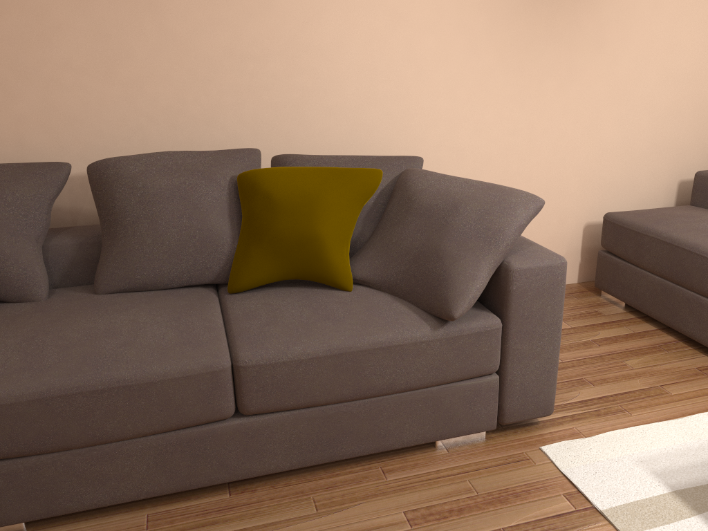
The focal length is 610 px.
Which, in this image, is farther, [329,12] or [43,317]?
[329,12]

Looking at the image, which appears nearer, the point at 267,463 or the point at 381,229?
the point at 267,463

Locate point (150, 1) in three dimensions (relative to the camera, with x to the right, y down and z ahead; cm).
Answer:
(-98, -128, 296)

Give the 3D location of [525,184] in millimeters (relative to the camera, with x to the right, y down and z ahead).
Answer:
(1072, -507, 3824)

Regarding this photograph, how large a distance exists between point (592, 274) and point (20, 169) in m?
3.46

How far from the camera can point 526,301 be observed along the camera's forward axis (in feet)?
7.64

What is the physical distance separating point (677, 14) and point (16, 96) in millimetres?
3759

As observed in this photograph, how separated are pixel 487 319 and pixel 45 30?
7.92 feet

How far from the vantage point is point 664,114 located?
13.0 ft

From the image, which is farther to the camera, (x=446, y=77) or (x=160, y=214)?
(x=446, y=77)

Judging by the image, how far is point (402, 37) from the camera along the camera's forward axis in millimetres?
3341

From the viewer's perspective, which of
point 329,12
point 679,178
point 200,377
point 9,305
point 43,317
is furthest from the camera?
point 679,178

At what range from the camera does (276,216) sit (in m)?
2.55

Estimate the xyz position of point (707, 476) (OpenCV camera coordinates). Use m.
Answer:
(1.30, 0.77, 2.25)

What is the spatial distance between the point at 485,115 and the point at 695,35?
4.85ft

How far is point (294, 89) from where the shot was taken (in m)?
3.27

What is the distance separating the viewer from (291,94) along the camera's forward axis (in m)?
3.27

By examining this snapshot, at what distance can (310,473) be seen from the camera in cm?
234

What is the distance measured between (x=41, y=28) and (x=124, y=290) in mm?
1326

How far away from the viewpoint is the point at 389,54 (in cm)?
335

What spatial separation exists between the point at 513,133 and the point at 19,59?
2.67m

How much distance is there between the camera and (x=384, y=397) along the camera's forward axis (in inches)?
90.1

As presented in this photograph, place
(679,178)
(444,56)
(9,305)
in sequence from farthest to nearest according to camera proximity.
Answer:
(679,178) → (444,56) → (9,305)
